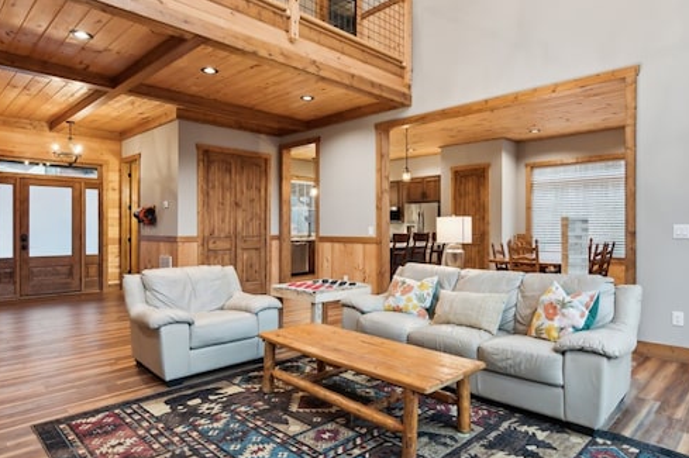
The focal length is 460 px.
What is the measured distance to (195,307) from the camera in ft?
13.5

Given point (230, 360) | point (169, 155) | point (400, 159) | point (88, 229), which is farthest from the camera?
point (400, 159)

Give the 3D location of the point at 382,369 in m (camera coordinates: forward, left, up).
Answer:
(2.46, -0.21, -0.76)

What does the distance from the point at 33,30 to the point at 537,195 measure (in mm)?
7767

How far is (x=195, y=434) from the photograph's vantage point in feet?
8.55

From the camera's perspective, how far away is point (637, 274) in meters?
4.14

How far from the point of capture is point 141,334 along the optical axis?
12.0 ft

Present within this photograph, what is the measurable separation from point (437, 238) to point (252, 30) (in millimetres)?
3532

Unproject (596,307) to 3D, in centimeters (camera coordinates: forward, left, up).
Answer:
(305, -169, -53)

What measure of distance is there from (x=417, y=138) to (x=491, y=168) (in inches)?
57.7

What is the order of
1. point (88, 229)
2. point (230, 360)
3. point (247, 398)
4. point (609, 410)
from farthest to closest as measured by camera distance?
point (88, 229) > point (230, 360) > point (247, 398) > point (609, 410)

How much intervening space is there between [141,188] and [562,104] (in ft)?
21.3

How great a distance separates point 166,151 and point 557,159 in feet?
21.5

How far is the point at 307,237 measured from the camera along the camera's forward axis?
10.9 m

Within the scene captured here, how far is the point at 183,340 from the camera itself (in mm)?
3452

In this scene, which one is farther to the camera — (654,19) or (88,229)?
(88,229)

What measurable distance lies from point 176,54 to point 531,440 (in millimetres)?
4035

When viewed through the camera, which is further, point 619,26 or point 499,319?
point 619,26

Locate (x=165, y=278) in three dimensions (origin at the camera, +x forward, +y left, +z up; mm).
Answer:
(4017, 1579, -435)

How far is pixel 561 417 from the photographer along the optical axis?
8.84 feet

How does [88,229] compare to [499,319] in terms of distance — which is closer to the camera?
[499,319]

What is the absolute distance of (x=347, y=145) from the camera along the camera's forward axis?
6.65 m

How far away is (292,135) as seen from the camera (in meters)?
7.55
